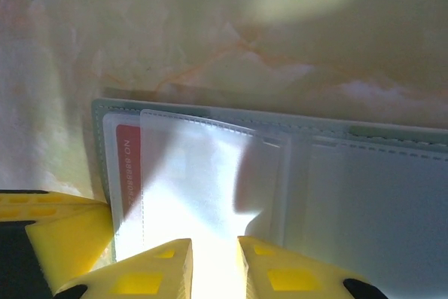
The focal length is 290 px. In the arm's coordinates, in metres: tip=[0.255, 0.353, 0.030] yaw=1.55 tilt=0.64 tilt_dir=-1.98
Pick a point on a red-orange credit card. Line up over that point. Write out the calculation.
Red-orange credit card: pixel (127, 159)
Where the gripper would land: (231, 236)
Error right in the picture ~ -0.048 m
Error up in the picture ~ 0.021 m
Picture right, in the arm's axes = (cos(yaw), sin(yaw)) = (cos(1.55), sin(1.55)) = (0.021, 1.000)
Picture up, in the arm's axes = (-sin(yaw), cos(yaw)) = (-1.000, 0.021)
Move = error right * picture right + error up * picture up = -0.048 * (0.021, 1.000) + 0.021 * (-1.000, 0.021) = (-0.022, -0.048) m
Target = tip + move = (0.255, 0.353) + (-0.022, -0.048) = (0.233, 0.305) m
Distance to move = sqrt((-0.022)**2 + (-0.048)**2) = 0.053 m
Lined up to begin with (within 0.02 m)? 0.053 >= 0.02, so no
